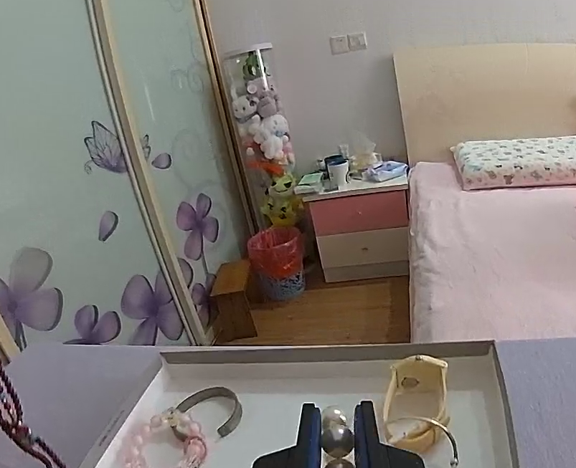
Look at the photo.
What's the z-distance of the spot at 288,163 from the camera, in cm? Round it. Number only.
218
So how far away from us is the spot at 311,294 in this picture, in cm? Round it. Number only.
206
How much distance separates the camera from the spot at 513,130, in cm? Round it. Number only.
188
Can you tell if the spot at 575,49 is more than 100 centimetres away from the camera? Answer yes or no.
Yes
